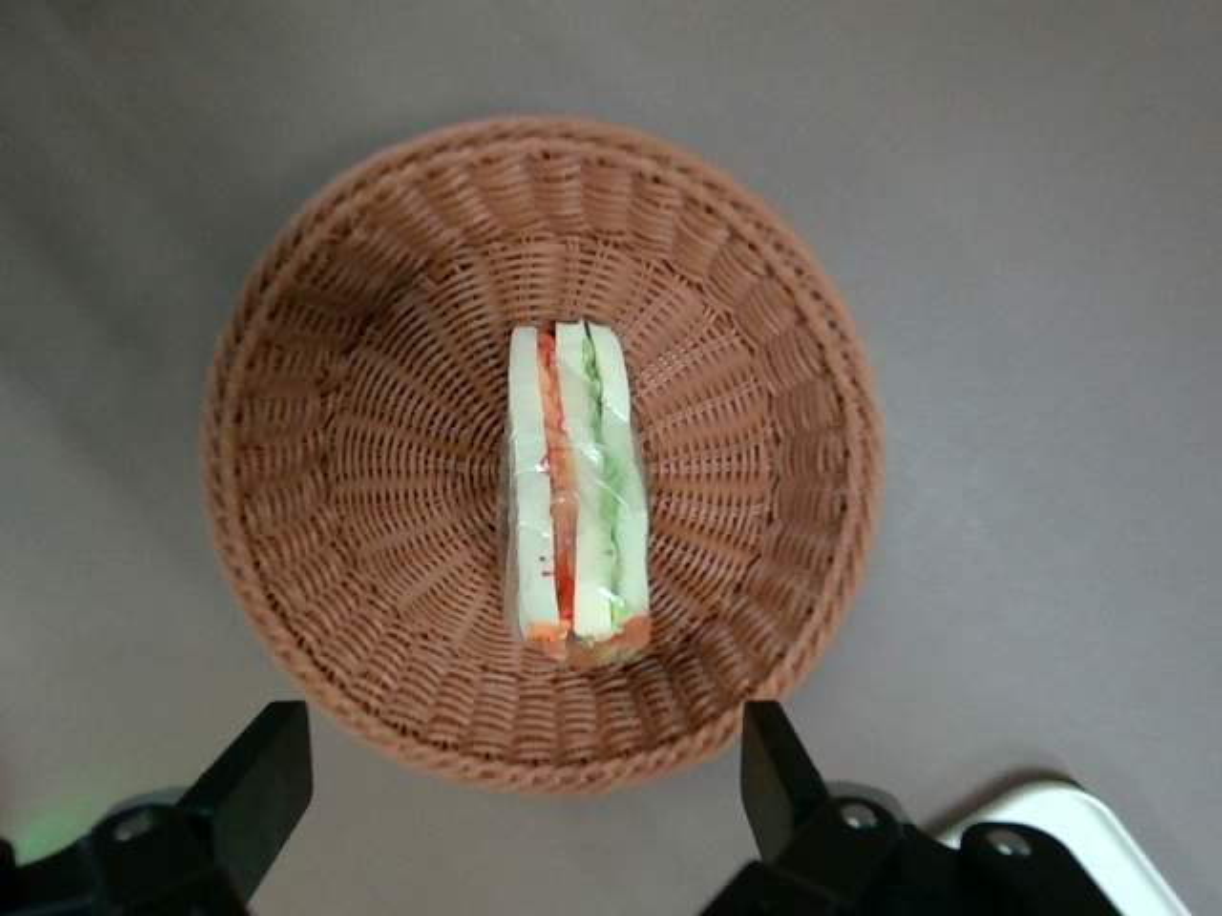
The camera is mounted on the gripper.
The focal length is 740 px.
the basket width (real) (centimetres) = 28.7
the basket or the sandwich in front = sandwich
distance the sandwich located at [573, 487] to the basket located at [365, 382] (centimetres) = 14.1
